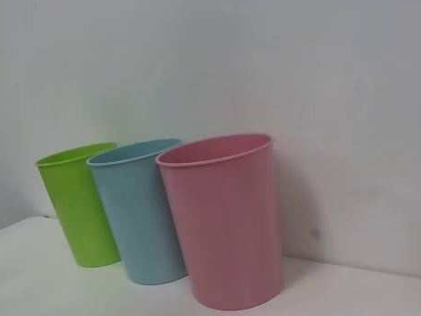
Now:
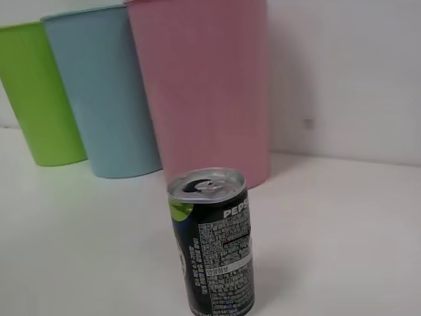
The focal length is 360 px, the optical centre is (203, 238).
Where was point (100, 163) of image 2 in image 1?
[134, 271]
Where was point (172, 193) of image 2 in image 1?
out of view
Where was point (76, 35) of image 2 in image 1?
[116, 177]
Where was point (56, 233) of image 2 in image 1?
out of view
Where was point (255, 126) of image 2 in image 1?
[268, 251]
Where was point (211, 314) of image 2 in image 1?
out of view
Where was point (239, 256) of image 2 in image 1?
out of view
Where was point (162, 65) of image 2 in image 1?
[188, 211]
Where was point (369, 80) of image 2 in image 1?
[366, 206]
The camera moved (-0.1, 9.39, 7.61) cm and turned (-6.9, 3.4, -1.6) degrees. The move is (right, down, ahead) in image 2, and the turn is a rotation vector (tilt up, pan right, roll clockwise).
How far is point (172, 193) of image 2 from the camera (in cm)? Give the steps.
Match in image 1: out of view, so can't triangulate
Depth ≈ 22.9 cm
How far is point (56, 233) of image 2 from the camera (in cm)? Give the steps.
Match in image 1: out of view, so can't triangulate
Depth ≈ 42.1 cm
